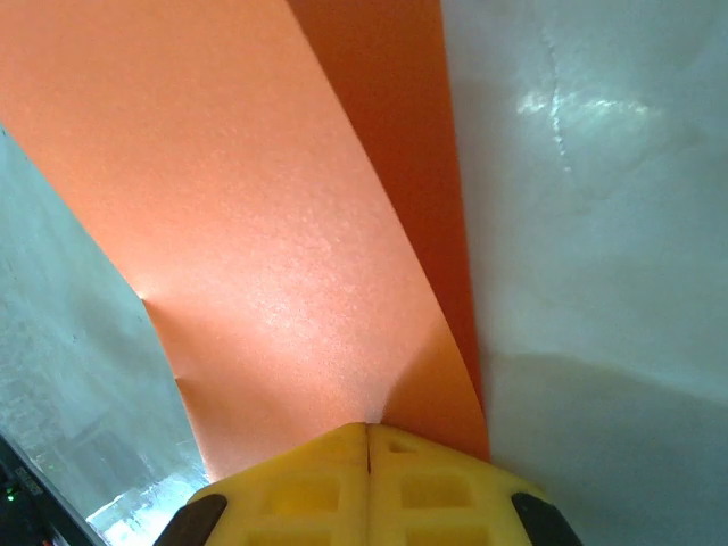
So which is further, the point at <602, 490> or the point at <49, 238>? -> The point at <49, 238>
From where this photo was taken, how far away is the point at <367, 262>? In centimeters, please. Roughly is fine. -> 7 centimetres
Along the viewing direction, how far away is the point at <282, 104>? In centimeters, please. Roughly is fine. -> 7 centimetres
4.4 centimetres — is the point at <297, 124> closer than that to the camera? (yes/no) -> No
